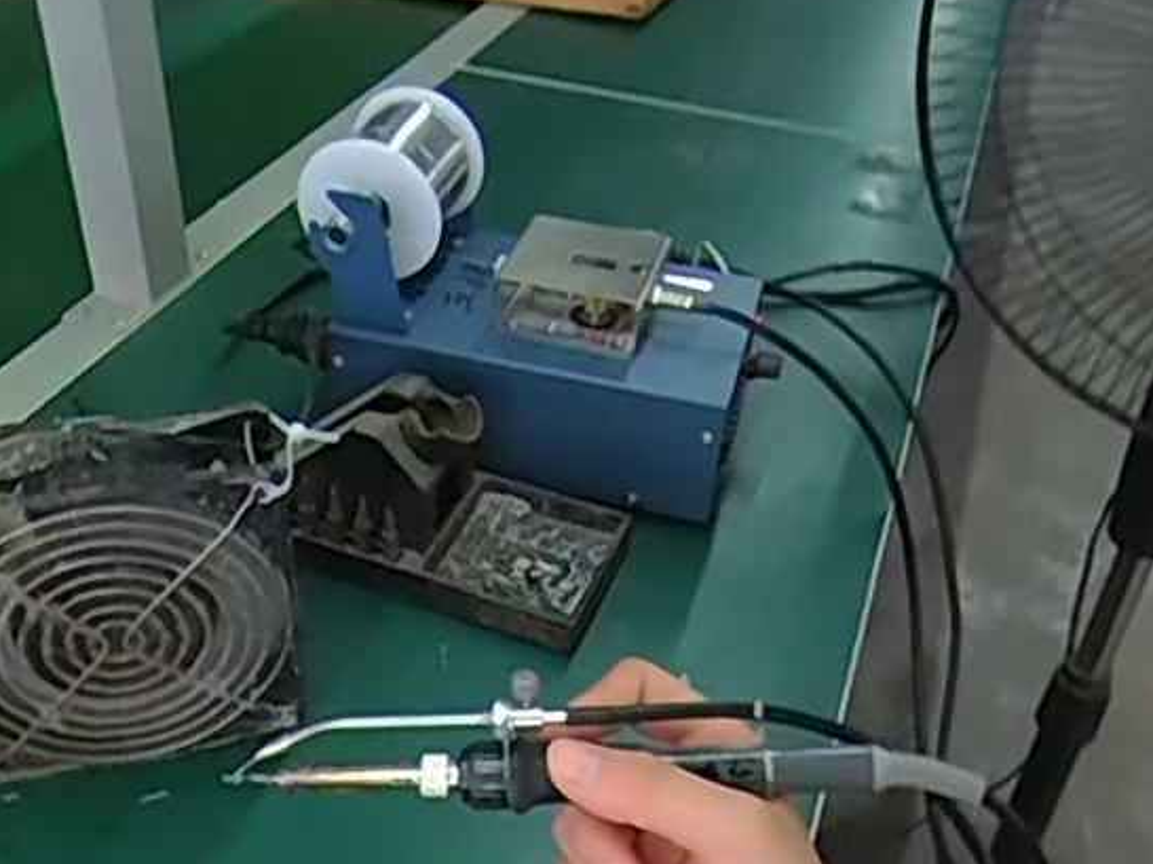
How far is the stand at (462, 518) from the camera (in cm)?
51.3
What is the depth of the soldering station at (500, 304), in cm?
56.5
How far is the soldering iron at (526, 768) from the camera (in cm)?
35.8
